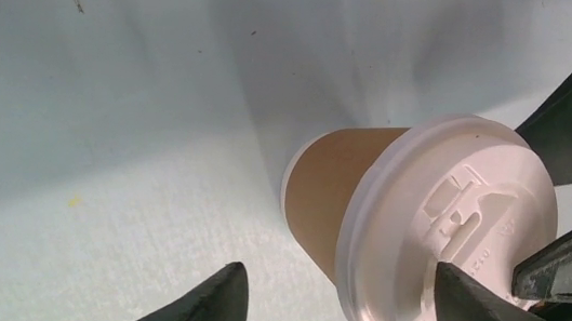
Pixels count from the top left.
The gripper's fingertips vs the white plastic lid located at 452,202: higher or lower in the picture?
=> In the picture, the gripper's fingertips appear lower than the white plastic lid located at 452,202.
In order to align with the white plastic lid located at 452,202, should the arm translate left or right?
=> That's right.
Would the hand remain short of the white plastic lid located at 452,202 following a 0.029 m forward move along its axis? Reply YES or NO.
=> NO
